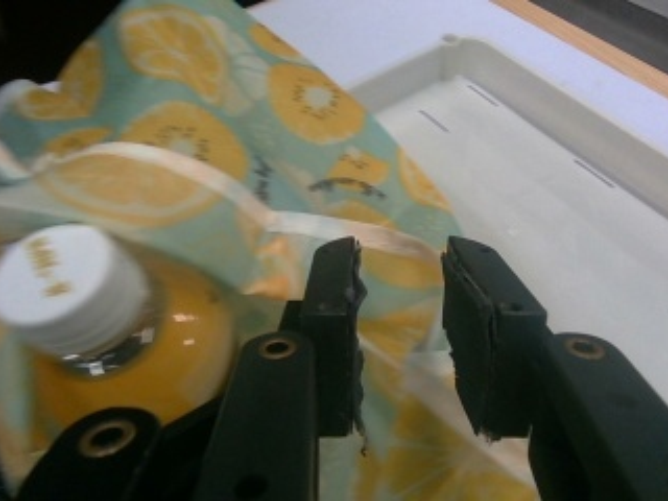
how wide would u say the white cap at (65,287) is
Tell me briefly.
In reality, the white cap at (65,287) is 1.3 inches wide.
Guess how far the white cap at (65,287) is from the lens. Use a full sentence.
The camera depth at the white cap at (65,287) is 4.2 inches.
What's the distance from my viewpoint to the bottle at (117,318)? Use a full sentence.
The range from the camera to the bottle at (117,318) is 4.5 inches.
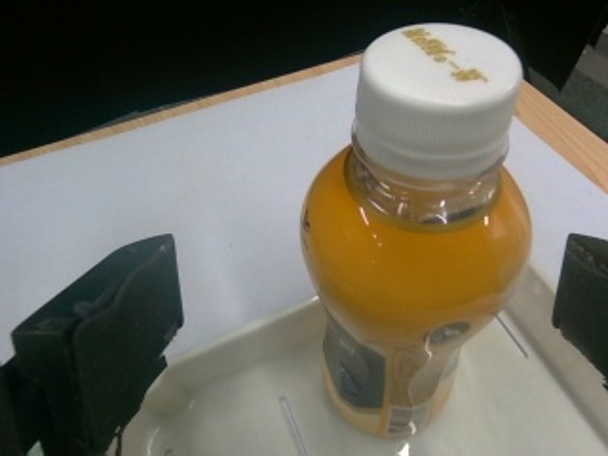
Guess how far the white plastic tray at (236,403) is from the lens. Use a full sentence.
The camera depth at the white plastic tray at (236,403) is 7.8 inches.
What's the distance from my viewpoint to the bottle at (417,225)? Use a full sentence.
The range from the camera to the bottle at (417,225) is 3.6 inches.
